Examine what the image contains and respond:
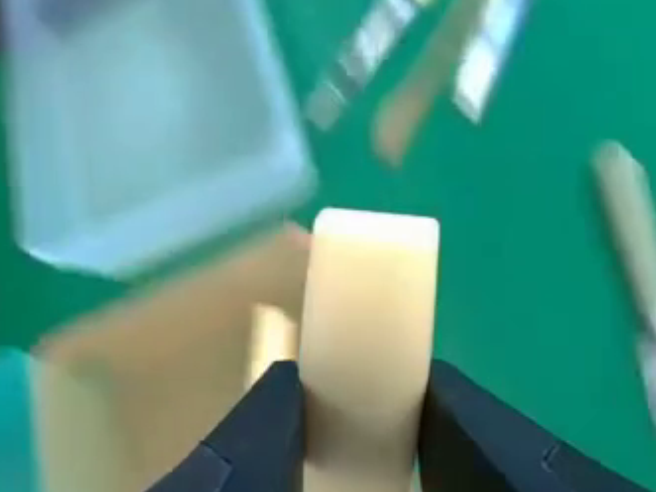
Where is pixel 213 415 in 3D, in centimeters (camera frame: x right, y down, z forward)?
(-7.1, 10.4, 39.0)

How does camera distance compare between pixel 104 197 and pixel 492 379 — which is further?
pixel 104 197

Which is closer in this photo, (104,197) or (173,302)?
(173,302)

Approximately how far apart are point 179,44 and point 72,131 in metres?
0.111

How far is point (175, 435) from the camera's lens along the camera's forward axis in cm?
39.3

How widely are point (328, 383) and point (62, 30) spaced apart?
1.810ft

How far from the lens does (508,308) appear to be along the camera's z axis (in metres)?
0.355

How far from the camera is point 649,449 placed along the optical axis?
0.308 metres

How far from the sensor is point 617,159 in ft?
1.190

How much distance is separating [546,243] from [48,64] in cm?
43.9

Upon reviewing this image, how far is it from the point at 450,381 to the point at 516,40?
36.4 cm

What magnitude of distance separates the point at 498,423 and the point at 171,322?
343 mm

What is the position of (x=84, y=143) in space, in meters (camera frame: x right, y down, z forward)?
(-0.192, -0.080, 0.509)

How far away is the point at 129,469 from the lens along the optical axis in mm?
396

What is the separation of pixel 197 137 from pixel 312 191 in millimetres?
105

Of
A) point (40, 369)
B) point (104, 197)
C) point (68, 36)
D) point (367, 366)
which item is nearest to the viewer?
point (367, 366)

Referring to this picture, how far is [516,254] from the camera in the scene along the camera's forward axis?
14.35 inches

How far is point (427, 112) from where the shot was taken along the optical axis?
41.7 cm

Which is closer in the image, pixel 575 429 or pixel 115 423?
pixel 575 429

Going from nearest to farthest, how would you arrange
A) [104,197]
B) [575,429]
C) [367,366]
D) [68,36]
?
[367,366]
[575,429]
[104,197]
[68,36]

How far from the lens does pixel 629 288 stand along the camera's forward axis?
337 millimetres

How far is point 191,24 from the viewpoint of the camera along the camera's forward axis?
515mm

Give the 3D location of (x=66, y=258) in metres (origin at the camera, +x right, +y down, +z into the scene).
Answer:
(-0.165, 0.008, 0.404)
